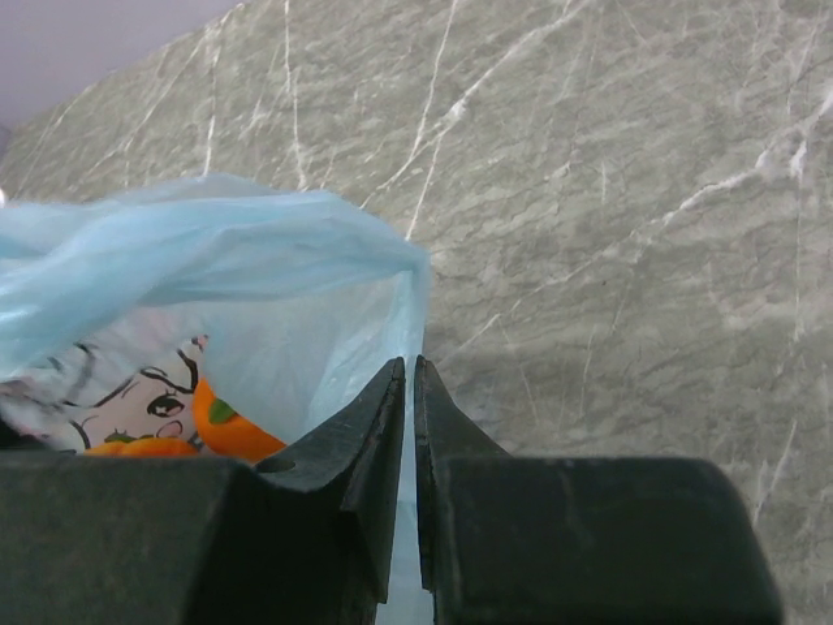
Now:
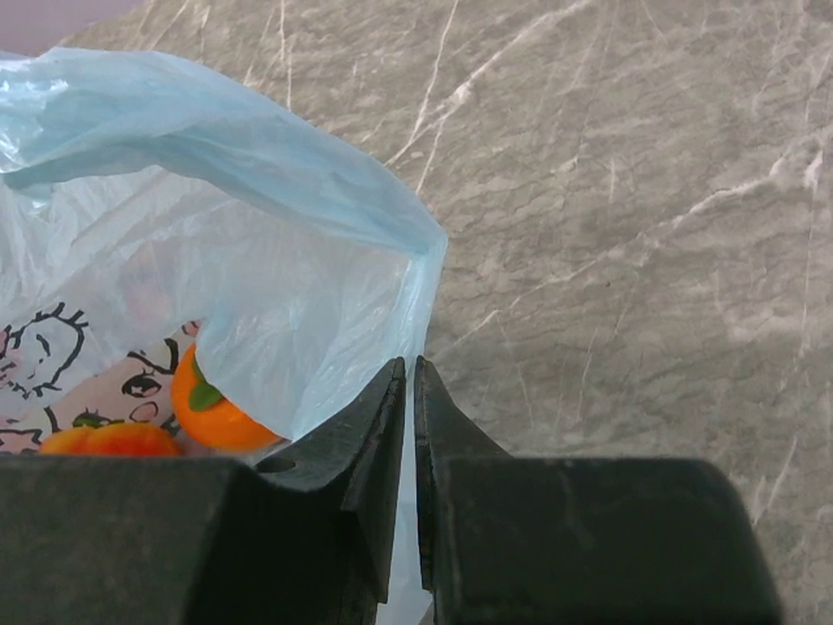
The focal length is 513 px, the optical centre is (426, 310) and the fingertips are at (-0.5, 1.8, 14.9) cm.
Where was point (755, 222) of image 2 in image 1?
[744, 213]
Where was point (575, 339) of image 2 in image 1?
[575, 337]
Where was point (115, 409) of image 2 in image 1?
[142, 428]
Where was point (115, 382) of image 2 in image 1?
[140, 403]
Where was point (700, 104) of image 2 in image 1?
[685, 104]
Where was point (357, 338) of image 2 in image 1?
[356, 349]
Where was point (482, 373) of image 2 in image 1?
[486, 375]
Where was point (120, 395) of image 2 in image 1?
[146, 415]
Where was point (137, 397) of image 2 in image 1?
[162, 417]
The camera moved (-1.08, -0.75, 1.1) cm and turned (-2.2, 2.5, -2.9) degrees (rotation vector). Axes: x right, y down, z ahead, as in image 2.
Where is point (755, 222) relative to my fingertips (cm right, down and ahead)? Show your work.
Same point in image 1: (744, 213)
Lens distortion: small
Without the rotation = (744, 213) rotated by (2.2, -2.5, 2.9) degrees = (721, 211)
Parallax in x = 721 − 755 = -34 px
Pixels from centre = 721 − 426 = 295 px
Depth = (focal length × move right − pixels from centre × move ahead) ÷ parallax = (513 × (-1.08) − 295 × 1.1) ÷ (-34) = (-554.04 − 324.5) ÷ (-34) = -878.54 ÷ (-34) = 25.8 cm
Right of the camera ≈ 16.8 cm
Down from the camera ≈ -4.5 cm
Offset = (right, down, depth) − fingertips = (16.8, -4.5, 25.8) − (-0.5, 1.8, 14.9) = (17.3, -6.3, 10.9) cm
Would closing now pinch that exact spot? no
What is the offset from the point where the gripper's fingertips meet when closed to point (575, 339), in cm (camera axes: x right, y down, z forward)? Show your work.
Same point in image 1: (575, 337)
Lens distortion: small
Without the rotation = (575, 337) rotated by (2.2, -2.5, 2.9) degrees = (550, 324)
Parallax in x = 550 − 575 = -25 px
Pixels from centre = 550 − 426 = 124 px
Depth = (focal length × move right − pixels from centre × move ahead) ÷ parallax = (513 × (-1.08) − 124 × 1.1) ÷ (-25) = (-554.04 − 136.4) ÷ (-25) = -690.44 ÷ (-25) = 27.6 cm
Right of the camera = (x − centre x) × depth ÷ focal length = (575 − 426) × 27.6 ÷ 513 = 8.0 cm
Down from the camera = (y − centre y) × depth ÷ focal length = (339 − 310) × 27.6 ÷ 513 = 1.6 cm
Offset = (right, down, depth) − fingertips = (8.0, 1.6, 27.6) − (-0.5, 1.8, 14.9) = (8.5, -0.2, 12.7) cm
Would closing now pinch that exact spot? no
